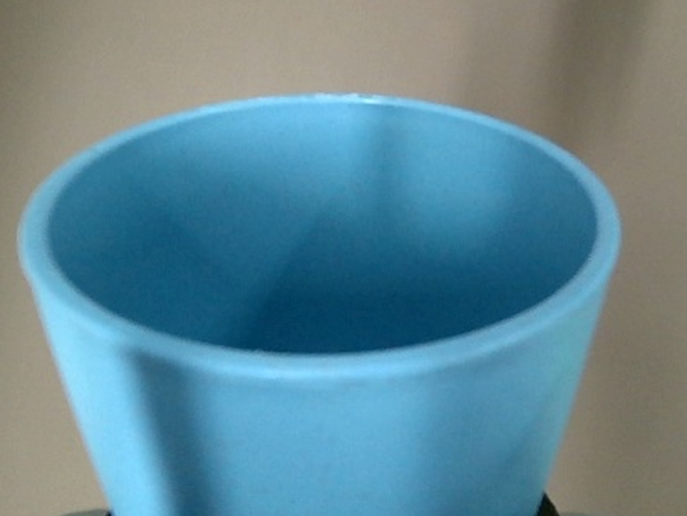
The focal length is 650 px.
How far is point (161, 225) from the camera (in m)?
0.124
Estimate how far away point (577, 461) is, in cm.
47.5
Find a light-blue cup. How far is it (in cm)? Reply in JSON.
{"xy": [320, 304], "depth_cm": 15.1}
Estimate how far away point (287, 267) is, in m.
0.146
